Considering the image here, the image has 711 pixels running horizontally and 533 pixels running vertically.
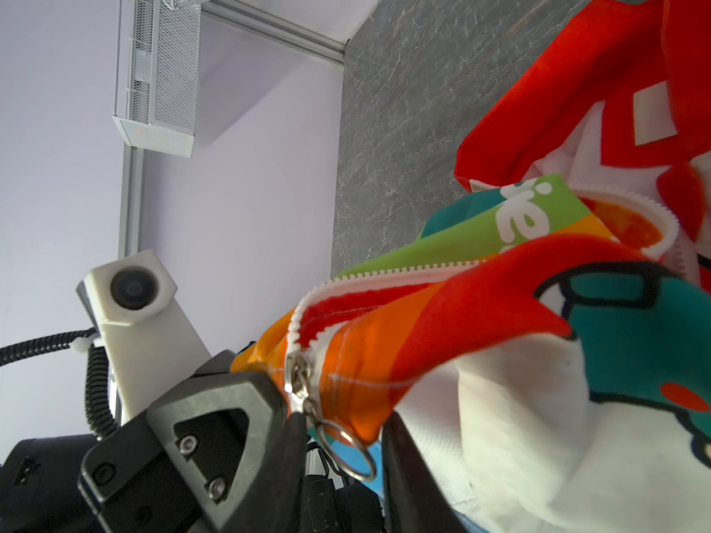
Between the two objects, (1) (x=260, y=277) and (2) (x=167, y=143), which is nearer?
(2) (x=167, y=143)

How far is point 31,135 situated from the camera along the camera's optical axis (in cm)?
45.8

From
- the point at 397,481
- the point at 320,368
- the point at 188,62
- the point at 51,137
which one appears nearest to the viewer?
the point at 397,481

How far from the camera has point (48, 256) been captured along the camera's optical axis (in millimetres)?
478

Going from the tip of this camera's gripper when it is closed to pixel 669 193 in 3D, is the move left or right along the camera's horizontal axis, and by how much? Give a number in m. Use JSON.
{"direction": "right", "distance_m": 0.165}

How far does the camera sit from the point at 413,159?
41.8cm

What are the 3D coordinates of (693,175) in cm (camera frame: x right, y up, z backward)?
(16.0, 4.1, -14.7)

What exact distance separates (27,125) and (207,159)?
0.266 m

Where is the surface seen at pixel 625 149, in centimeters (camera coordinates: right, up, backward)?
(16.0, 6.6, -18.3)

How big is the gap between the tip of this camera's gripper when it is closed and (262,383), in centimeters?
3.0

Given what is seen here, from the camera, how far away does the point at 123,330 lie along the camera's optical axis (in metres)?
0.147

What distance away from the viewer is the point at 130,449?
127 mm

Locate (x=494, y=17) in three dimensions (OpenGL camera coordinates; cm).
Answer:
(14.4, 24.2, -30.8)

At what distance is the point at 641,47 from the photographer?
182 millimetres

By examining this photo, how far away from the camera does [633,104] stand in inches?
7.12

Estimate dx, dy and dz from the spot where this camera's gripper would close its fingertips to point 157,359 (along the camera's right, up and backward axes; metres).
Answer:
(-0.099, 0.002, -0.058)

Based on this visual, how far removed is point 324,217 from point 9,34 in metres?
0.592

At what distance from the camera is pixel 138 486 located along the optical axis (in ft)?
0.413

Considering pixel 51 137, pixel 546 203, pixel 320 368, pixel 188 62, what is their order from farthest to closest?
pixel 51 137 > pixel 188 62 > pixel 546 203 > pixel 320 368

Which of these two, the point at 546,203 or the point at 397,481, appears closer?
the point at 397,481

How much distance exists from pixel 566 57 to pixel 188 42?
0.483 m

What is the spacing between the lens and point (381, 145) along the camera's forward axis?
0.489 m

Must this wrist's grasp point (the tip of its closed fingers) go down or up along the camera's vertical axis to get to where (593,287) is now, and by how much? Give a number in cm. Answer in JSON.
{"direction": "up", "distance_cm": 4.2}

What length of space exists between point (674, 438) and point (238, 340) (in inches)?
25.33

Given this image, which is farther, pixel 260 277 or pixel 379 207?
pixel 260 277

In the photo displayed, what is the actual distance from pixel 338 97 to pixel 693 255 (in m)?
0.703
